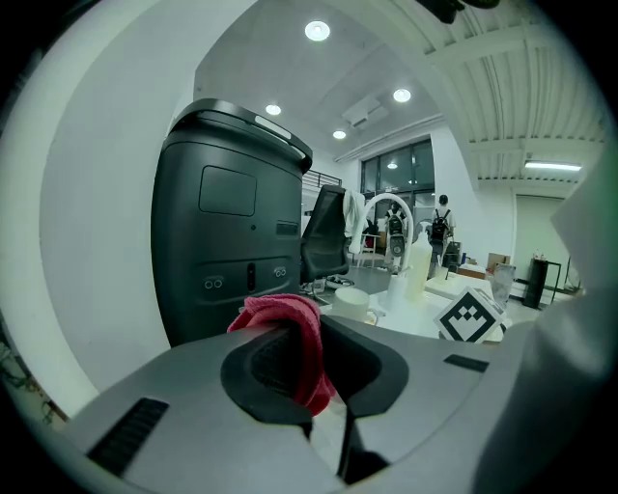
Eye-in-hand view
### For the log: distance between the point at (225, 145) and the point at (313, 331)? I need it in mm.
477 mm

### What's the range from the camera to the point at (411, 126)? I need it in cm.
375 cm

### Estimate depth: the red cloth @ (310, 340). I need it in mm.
88 mm

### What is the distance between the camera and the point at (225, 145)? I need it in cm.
33 cm

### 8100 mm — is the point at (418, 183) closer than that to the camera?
Yes

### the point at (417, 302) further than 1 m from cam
No

